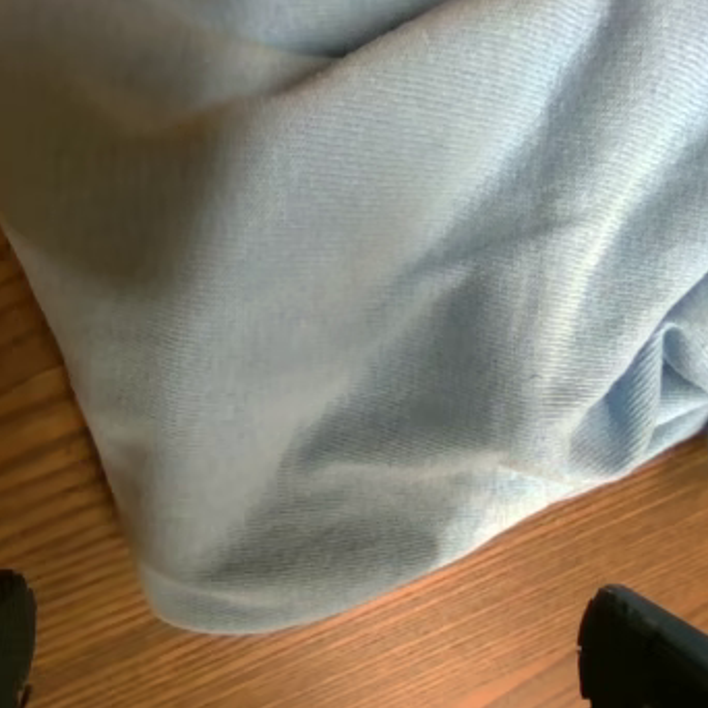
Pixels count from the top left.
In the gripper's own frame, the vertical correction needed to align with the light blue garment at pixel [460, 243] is 4.4 cm up.
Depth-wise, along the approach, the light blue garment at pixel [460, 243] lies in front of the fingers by 3.2 cm.
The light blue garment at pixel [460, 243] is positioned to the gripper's right.
